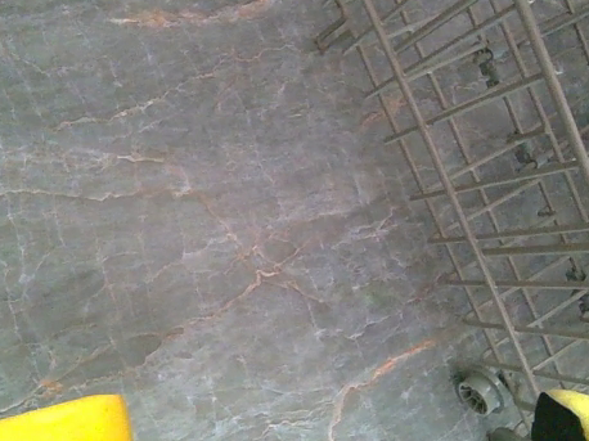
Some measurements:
For the point at (560, 111) and the point at (71, 383), whose distance to the camera is larger?
It would be the point at (71, 383).
Depth reading at the point at (19, 338)? A rough figure will do.
Roughly 256 millimeters from the viewpoint.
which one closer to camera, the point at (463, 269) or the point at (149, 203)?
It's the point at (149, 203).
How far is the point at (224, 246) from where the picture was taken? A rough figure will do.
It's about 302 millimeters away.
Report the depth value at the point at (322, 332). A rough figure will do.
319 millimeters or so.
How far is the point at (71, 383) away from the point at (224, 246)? A rough figure will do.
Best guess: 108 millimeters.
Q: distance between the point at (560, 111) and the point at (19, 338)? A rough figure will do.
Close to 270 millimeters.
